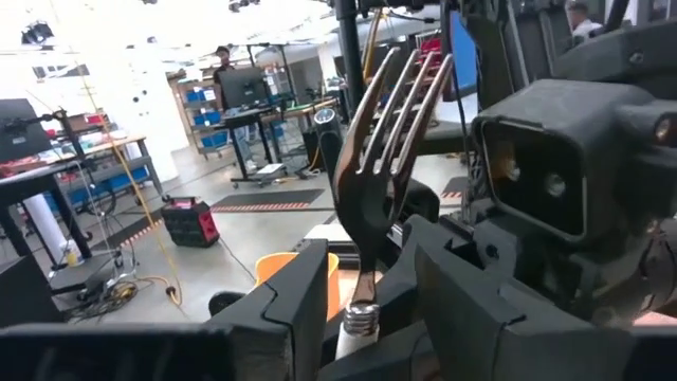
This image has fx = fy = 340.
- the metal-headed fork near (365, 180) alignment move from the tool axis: 0 centimetres to the left, 2 centimetres up
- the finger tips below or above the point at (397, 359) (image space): above
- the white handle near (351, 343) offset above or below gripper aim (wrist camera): 3 centimetres down
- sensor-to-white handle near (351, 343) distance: 11 centimetres
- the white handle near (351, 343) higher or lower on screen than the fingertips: lower
